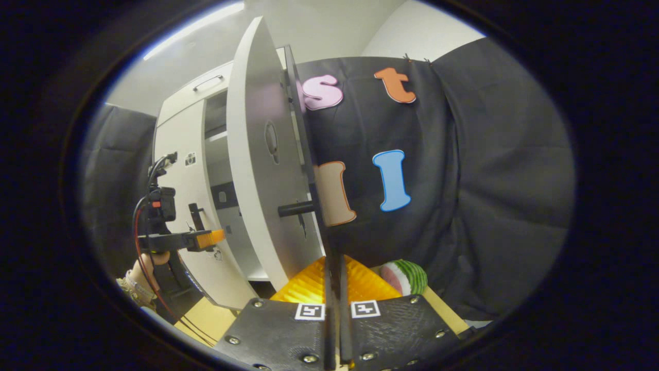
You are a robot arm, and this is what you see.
**Along the viewing direction, how far away is the surface at column 416, row 204 in cm? Answer in a sentence.**
The distance from the camera to the surface at column 416, row 204 comes out to 59 cm.

**Please determine how far apart the surface at column 336, row 72 and the surface at column 387, row 218 are. In cm, please. Answer in a sentence.**
The 3D distance between the surface at column 336, row 72 and the surface at column 387, row 218 comes to 76 cm.

**Straight-line distance, the surface at column 326, row 74 to the surface at column 379, row 218 in cm? Answer in a sentence.**
The distance from the surface at column 326, row 74 to the surface at column 379, row 218 is 74 cm.

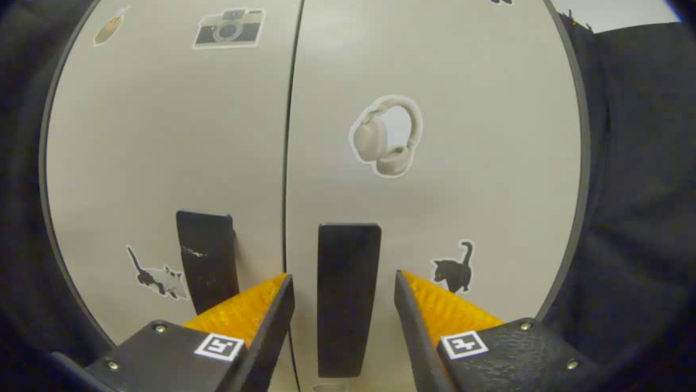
**Along the viewing direction, how far away is the surface at column 183, row 182 in cm? Answer in a sentence.**
The distance from the camera to the surface at column 183, row 182 comes out to 12 cm.

**Please determine how far apart the surface at column 248, row 326 and the surface at column 183, row 182 are. In cm, please. Answer in a sentence.**
The 3D distance between the surface at column 248, row 326 and the surface at column 183, row 182 comes to 9 cm.

**Straight-line distance, the surface at column 181, row 17 to the surface at column 271, row 157 in cm? Answer in a sentence.**
The distance from the surface at column 181, row 17 to the surface at column 271, row 157 is 14 cm.

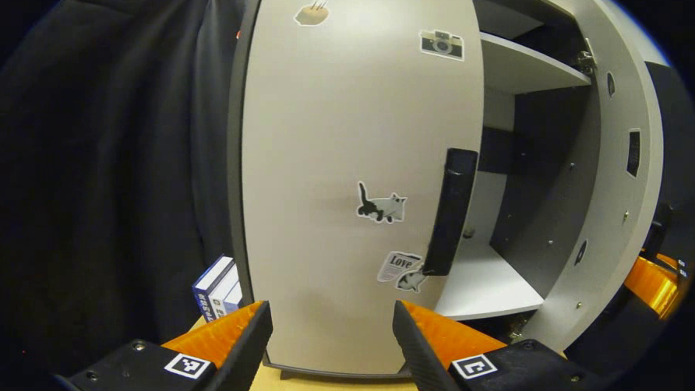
**Along the viewing direction, how far away is the surface at column 411, row 212 in cm? Answer in a sentence.**
The distance from the camera to the surface at column 411, row 212 comes out to 26 cm.

**Please determine how far apart the surface at column 464, row 276 and the surface at column 380, row 354 are. In cm, please. Answer in a sentence.**
The 3D distance between the surface at column 464, row 276 and the surface at column 380, row 354 comes to 24 cm.

**Straight-line distance, the surface at column 402, row 33 to the surface at column 495, row 101 in cm? Answer in a sentence.**
The distance from the surface at column 402, row 33 to the surface at column 495, row 101 is 42 cm.

